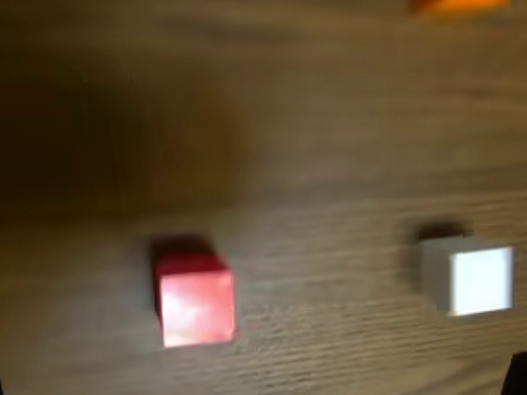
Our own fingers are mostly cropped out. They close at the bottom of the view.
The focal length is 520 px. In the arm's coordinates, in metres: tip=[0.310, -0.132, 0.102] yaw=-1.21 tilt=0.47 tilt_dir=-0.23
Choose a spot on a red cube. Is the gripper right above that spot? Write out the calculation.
Red cube: pixel (195, 294)
Going straight down, the gripper lands at: (193, 274)
Offset right in the picture ≈ 0.001 m
Offset up in the picture ≈ -0.007 m
Picture right, in the arm's axes = (cos(yaw), sin(yaw)) = (cos(-1.21), sin(-1.21)) = (0.353, -0.936)
Picture up, in the arm's axes = (-sin(yaw), cos(yaw)) = (0.936, 0.353)
Move = offset right × picture right + offset up × picture up = 0.001 × (0.353, -0.936) + (-0.007) × (0.936, 0.353) = (-0.006, -0.003) m
Target = tip + move = (0.310, -0.132) + (-0.006, -0.003) = (0.304, -0.135) m
Length of the move = √((-0.006)² + (-0.003)²) = 0.007 m
Lined up (within 0.02 m)? 0.007 < 0.02, so yes
